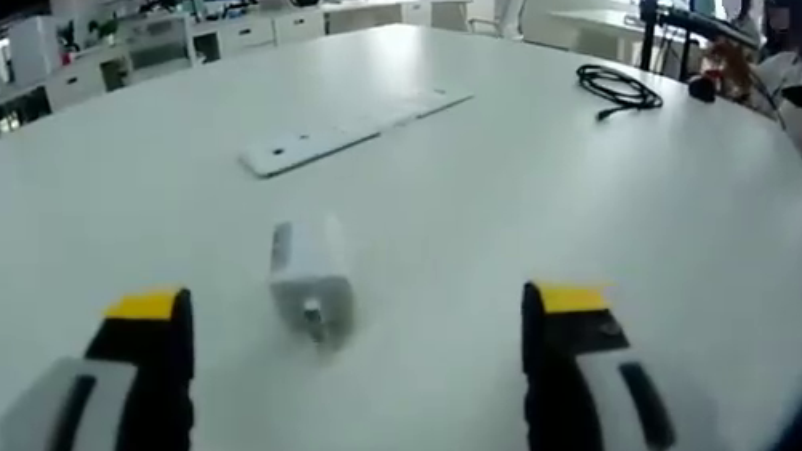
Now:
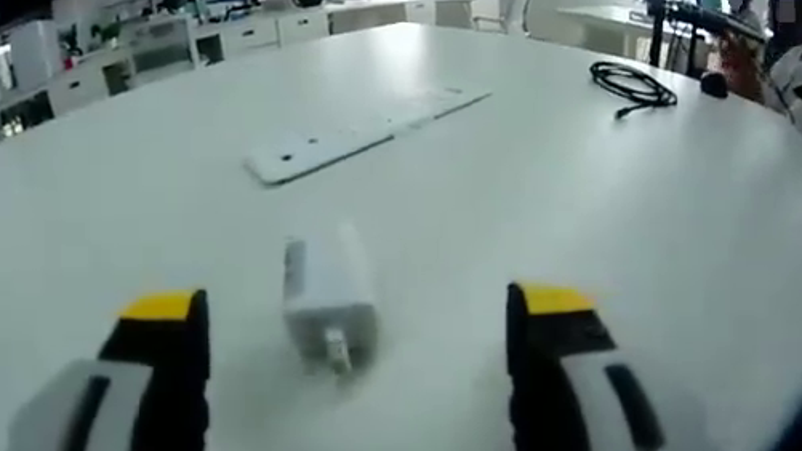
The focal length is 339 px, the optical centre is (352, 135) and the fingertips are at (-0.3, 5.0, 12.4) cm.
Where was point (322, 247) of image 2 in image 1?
[308, 237]
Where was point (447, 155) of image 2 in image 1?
[432, 153]
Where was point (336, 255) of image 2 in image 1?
[320, 243]
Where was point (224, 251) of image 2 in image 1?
[216, 242]
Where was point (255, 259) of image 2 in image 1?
[244, 249]
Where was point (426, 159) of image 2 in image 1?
[412, 156]
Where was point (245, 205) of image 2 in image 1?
[237, 198]
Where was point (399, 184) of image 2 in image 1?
[384, 179]
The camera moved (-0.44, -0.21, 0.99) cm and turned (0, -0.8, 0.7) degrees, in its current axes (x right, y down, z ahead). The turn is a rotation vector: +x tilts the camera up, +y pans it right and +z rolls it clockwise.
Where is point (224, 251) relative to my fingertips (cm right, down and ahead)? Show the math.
In image 1: (216, 242)
Lens distortion: too large to triangulate
Estimated depth ≈ 19.0 cm
Right of the camera ≈ -7.9 cm
Down from the camera ≈ 7.2 cm
Offset = (right, down, depth) - fingertips = (-7.9, 7.2, 19.0) - (-0.3, 5.0, 12.4) = (-7.6, 2.2, 6.6) cm
Would the fingertips close on that exact spot? no
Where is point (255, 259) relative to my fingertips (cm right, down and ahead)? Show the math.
In image 1: (244, 249)
Lens distortion: small
Without the rotation = (244, 249) rotated by (0, 0.8, -0.7) degrees = (251, 250)
Shift in y = 250 - 259 = -9 px, too small to triangulate
Estimated depth ≈ 18.3 cm
Right of the camera ≈ -5.7 cm
Down from the camera ≈ 7.3 cm
Offset = (right, down, depth) - fingertips = (-5.7, 7.3, 18.3) - (-0.3, 5.0, 12.4) = (-5.4, 2.3, 5.9) cm
Would the fingertips close on that exact spot? no
